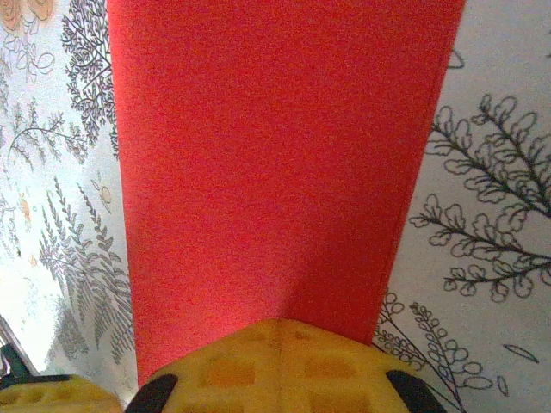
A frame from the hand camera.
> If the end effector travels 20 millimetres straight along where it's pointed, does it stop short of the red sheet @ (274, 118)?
no
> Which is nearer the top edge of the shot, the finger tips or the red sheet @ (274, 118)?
the red sheet @ (274, 118)
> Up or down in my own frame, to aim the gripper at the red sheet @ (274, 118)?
up
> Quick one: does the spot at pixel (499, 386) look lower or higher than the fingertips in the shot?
lower
